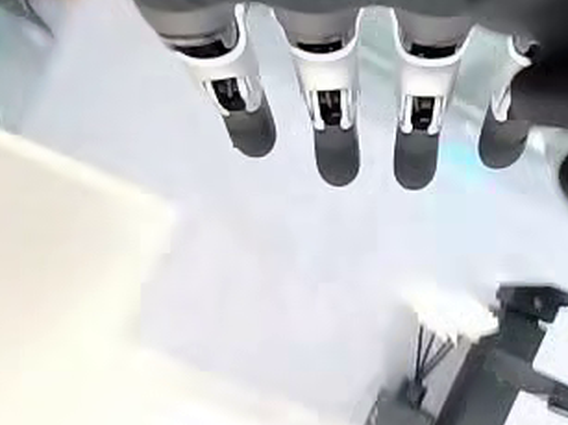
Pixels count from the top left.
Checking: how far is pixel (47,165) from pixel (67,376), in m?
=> About 0.069 meters
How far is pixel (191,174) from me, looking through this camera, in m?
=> About 0.495 meters
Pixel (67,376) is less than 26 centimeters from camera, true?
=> Yep
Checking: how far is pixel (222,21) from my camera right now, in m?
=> About 0.106 meters
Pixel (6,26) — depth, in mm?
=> About 486 millimeters
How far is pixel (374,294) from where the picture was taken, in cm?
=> About 50.0 centimeters
